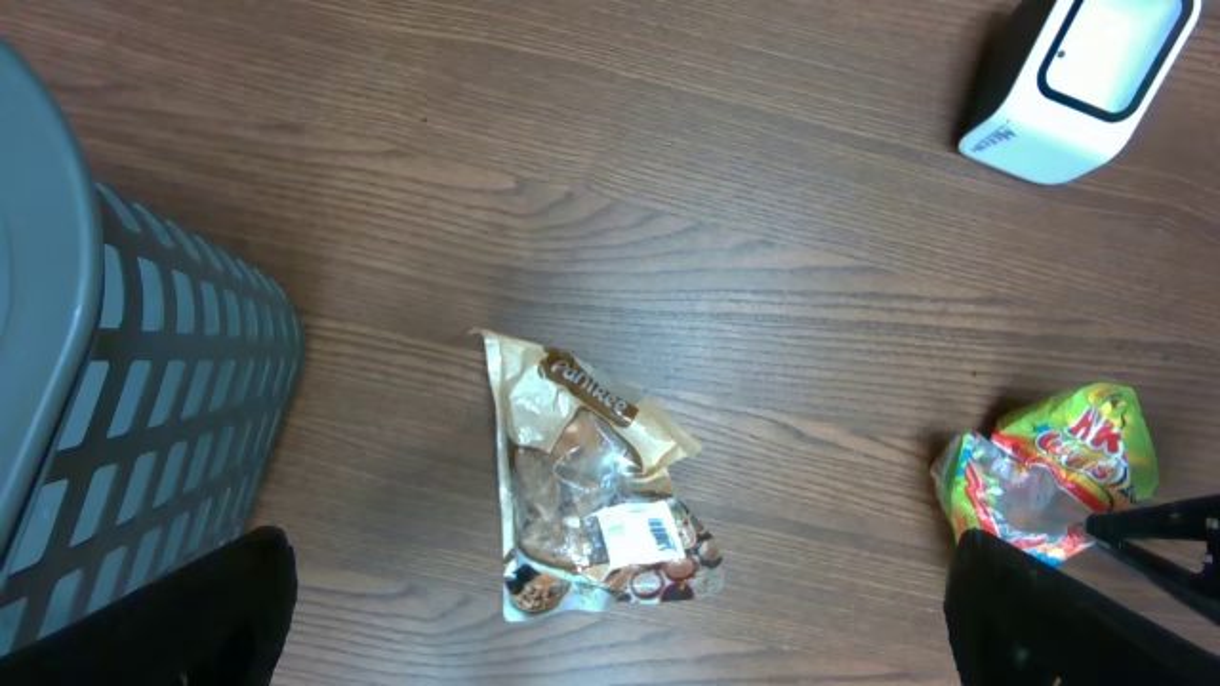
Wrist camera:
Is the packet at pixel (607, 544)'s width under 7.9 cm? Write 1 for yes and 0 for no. 0
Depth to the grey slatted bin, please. I'd say 21.0 cm.
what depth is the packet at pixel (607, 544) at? 39.2 cm from the camera.
